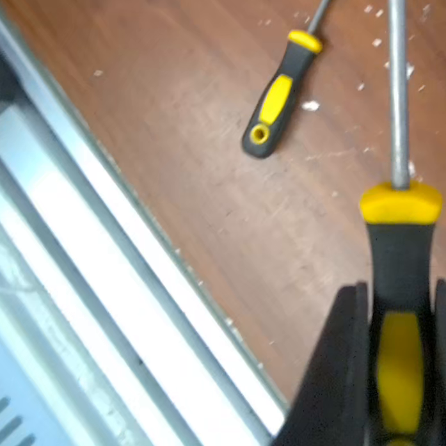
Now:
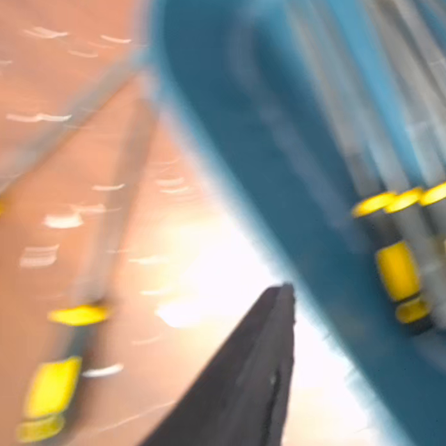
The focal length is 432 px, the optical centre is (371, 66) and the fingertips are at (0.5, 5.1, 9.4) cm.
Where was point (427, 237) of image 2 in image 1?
out of view
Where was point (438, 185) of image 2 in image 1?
out of view
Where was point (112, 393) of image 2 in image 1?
[320, 124]
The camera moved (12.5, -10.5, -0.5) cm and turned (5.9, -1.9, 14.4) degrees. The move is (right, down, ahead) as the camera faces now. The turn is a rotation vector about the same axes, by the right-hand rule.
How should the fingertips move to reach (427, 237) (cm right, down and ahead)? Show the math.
Same point in image 1: out of view, so can't triangulate
Depth ≈ 21.0 cm
Right of the camera ≈ 2.7 cm
Down from the camera ≈ 7.8 cm
From the fingertips = (right, down, depth) − fingertips = (2.7, 7.8, 21.0) − (0.5, 5.1, 9.4) = (2.2, 2.7, 11.6) cm
If I closed now, would that point be between the fingertips? no
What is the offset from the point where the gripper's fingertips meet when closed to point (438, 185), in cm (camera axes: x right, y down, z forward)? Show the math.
Same point in image 1: out of view, so can't triangulate
Depth ≈ 21.8 cm
Right of the camera ≈ 3.4 cm
Down from the camera ≈ 5.6 cm
From the fingertips = (right, down, depth) − fingertips = (3.4, 5.6, 21.8) − (0.5, 5.1, 9.4) = (2.9, 0.5, 12.4) cm
If I closed now, would that point be between the fingertips? no
